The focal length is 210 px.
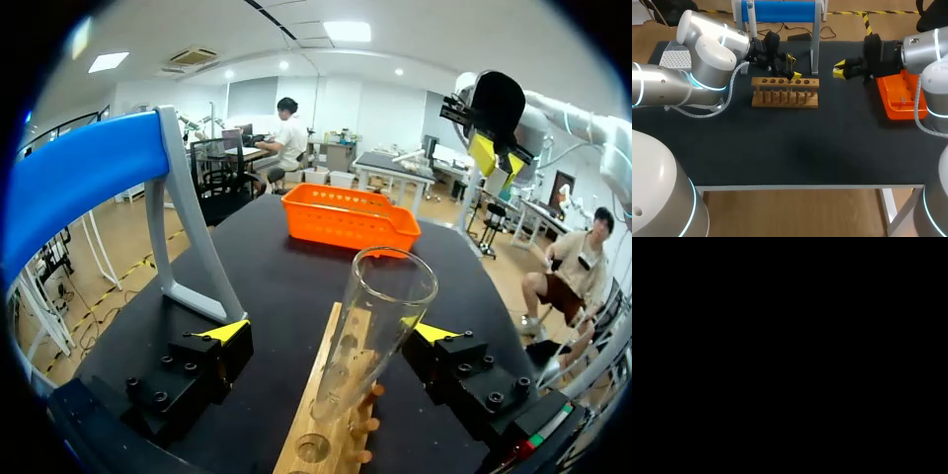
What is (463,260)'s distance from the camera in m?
0.46

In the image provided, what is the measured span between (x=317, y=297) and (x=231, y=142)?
5.411 ft

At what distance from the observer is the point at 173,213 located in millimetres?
2248

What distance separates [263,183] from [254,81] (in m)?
5.15

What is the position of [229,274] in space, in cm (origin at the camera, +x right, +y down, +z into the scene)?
(-16.7, 4.9, 33.5)

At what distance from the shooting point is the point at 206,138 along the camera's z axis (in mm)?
2107

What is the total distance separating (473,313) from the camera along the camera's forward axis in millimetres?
302

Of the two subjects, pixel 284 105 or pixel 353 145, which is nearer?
pixel 284 105

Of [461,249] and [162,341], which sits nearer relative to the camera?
[162,341]

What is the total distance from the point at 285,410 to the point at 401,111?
213.85 inches

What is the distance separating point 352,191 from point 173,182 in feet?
1.40

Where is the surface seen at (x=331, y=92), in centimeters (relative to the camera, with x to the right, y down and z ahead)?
(12.4, -364.0, 396.8)

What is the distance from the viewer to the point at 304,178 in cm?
362.6

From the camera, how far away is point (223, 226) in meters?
0.47

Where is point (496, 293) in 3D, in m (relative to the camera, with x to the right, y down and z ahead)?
(0.390, 0.105, 0.352)

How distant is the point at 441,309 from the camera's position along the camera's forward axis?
0.31m

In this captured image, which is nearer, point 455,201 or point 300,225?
point 300,225

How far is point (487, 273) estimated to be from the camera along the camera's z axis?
41.3cm

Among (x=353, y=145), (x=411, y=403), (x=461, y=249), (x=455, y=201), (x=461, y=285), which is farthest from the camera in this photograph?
(x=455, y=201)

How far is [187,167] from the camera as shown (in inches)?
6.23

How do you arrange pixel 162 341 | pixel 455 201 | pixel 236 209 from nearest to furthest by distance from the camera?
pixel 162 341
pixel 236 209
pixel 455 201

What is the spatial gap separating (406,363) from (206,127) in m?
3.21

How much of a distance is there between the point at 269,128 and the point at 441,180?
4.62 m
